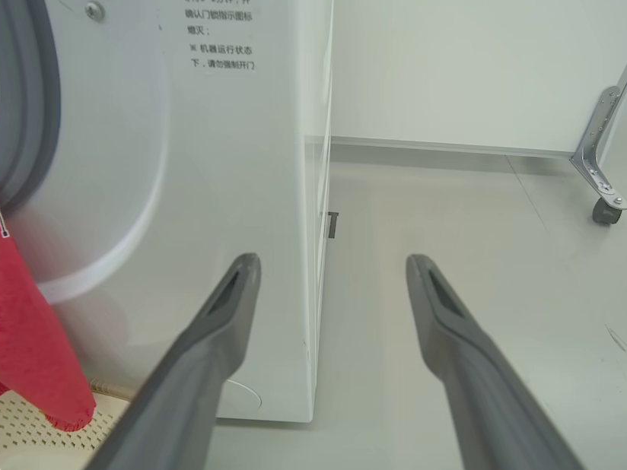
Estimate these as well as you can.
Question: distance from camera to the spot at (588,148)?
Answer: 31.3 inches

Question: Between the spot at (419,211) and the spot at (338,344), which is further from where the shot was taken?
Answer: the spot at (419,211)

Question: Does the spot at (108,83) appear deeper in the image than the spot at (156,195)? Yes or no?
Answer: no

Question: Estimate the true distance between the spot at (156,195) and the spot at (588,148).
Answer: 36.0 inches

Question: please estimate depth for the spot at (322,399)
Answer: 18.5 inches

